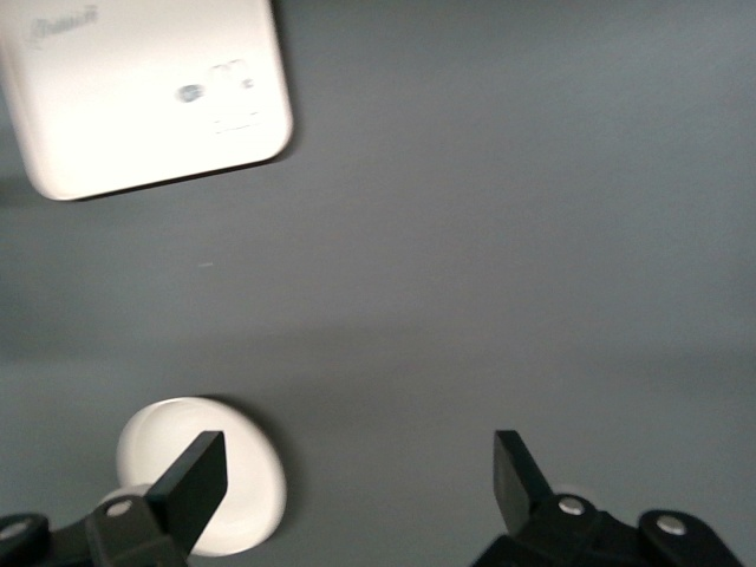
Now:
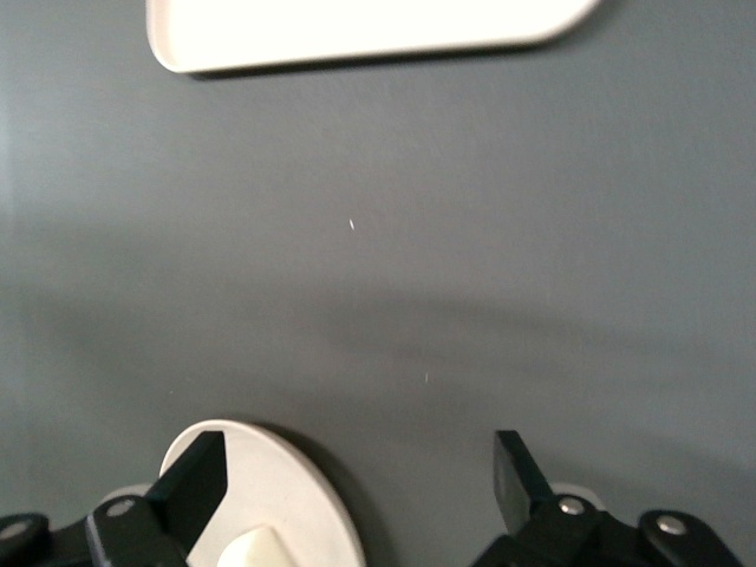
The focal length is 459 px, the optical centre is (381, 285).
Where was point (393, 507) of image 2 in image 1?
[276, 410]
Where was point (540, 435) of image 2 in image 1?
[330, 340]
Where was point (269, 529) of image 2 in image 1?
hidden
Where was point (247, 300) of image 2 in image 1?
[156, 326]
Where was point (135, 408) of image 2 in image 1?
[92, 428]
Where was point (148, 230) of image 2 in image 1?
[69, 304]
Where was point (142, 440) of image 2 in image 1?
[104, 448]
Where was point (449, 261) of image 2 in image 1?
[262, 270]
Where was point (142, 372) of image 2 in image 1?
[91, 401]
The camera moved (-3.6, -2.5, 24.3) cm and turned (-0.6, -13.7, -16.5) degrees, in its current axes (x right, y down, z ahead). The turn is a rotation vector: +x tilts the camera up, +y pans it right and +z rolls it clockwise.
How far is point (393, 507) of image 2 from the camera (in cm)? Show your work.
Same point in image 1: (276, 410)
Lens distortion: small
Corrected for the turn = (276, 410) rotated by (0.6, 13.7, 16.5) degrees = (357, 383)
Shift in y = 383 - 507 = -124 px
Pixels from centre = 383 - 285 = 98 px
Depth = (focal length * move down - pixels from centre * move ahead) / shift = (459 * (-2.5) - 98 * 24.3) / (-124) = (-1147.5 - 2381.4) / (-124) = -3528.9 / (-124) = 28.5 cm
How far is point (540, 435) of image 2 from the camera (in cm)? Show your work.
Same point in image 1: (330, 340)
Lens distortion: small
Corrected for the turn = (330, 340) rotated by (0.6, 13.7, 16.5) degrees = (426, 334)
Shift in x = 426 - 540 = -114 px
Pixels from centre = 426 - 381 = 45 px
Depth = (focal length * move right - pixels from centre * move ahead) / shift = (459 * (-3.6) - 45 * 24.3) / (-114) = (-1652.4 - 1093.5) / (-114) = -2745.9 / (-114) = 24.1 cm
